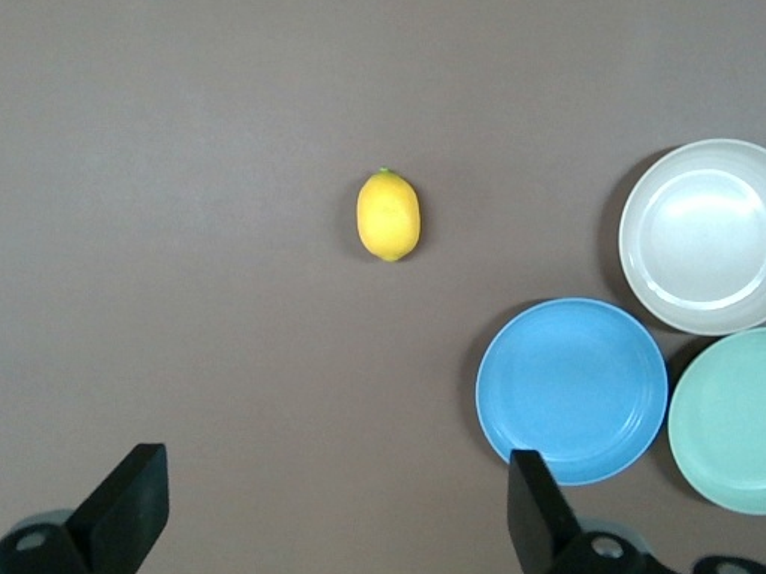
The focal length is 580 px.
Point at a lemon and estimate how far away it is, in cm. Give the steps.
Pixel: (389, 214)
Edge pixels: (388, 169), (388, 260)
Span in pixels = 260 - 169 = 91 px
Physical span ≈ 8.9 cm
Distance = focal length * physical span / span in pixels = 580 * 8.9 / 91 = 56.7 cm
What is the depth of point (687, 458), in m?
0.603
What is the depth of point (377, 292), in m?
0.619
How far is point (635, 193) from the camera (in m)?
0.586
